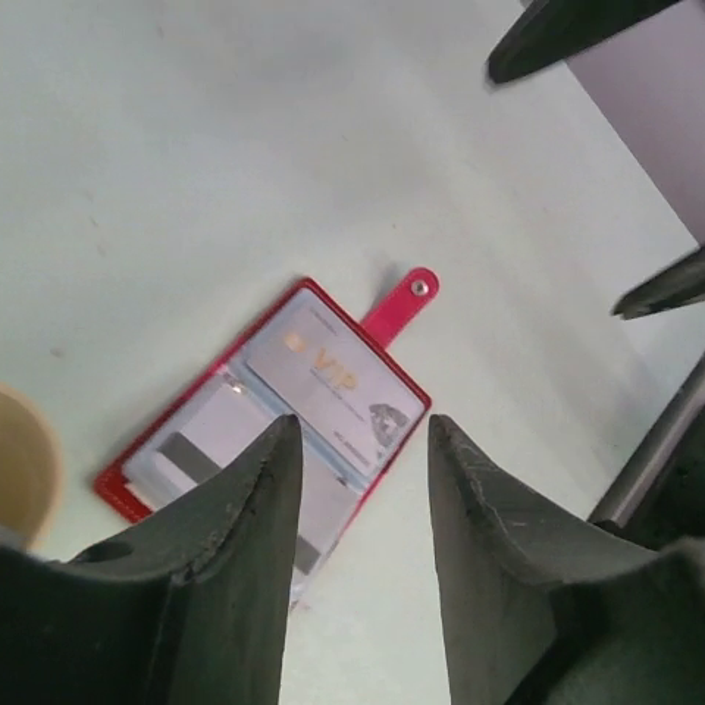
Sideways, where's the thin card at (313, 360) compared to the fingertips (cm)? Something like 2.8 centimeters left.
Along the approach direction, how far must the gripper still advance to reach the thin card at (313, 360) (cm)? It's 12.7 centimeters.
